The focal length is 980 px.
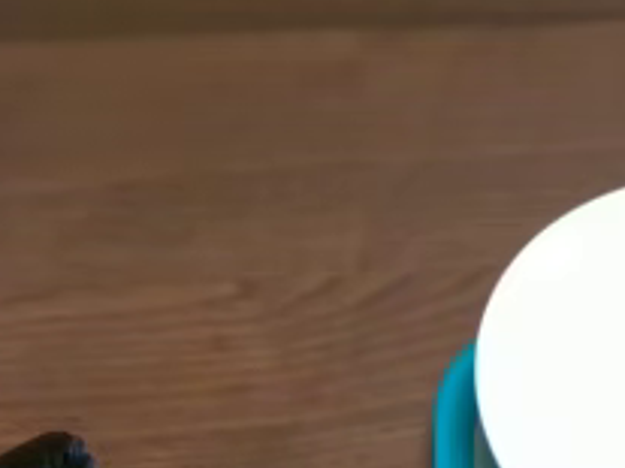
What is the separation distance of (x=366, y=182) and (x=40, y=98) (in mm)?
207

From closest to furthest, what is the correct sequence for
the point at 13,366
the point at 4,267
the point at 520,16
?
the point at 13,366, the point at 4,267, the point at 520,16

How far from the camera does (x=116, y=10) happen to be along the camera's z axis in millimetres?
642

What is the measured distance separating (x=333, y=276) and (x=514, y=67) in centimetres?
20.2

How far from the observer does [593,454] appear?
0.290 meters

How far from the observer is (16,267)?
445 millimetres

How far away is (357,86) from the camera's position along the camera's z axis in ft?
1.797

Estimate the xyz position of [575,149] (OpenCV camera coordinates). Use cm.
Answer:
(12.6, -4.0, 46.5)

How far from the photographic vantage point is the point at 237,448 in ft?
1.125

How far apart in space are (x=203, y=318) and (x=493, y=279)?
4.39 inches

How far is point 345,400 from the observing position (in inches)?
13.87

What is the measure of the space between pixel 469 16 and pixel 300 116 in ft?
0.481

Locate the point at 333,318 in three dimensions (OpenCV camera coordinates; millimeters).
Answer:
(10, 32, 389)

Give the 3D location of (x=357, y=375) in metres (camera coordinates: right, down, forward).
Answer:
(0.017, 0.050, 0.361)

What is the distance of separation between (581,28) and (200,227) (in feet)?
0.901

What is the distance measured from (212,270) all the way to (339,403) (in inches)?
3.90

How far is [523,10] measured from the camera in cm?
59.6

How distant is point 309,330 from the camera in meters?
0.384

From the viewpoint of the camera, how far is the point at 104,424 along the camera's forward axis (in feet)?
1.186

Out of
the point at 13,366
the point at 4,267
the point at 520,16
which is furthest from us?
the point at 520,16

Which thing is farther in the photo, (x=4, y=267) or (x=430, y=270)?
(x=4, y=267)

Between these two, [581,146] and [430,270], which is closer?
[430,270]
